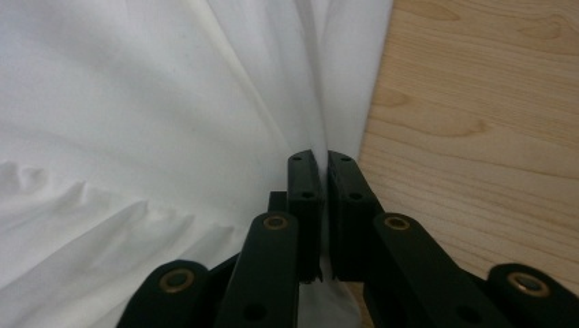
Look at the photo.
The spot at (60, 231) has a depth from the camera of 95 mm.
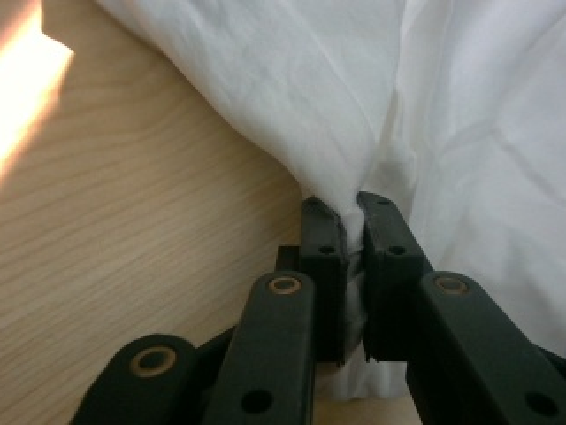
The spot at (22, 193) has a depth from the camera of 143 mm.
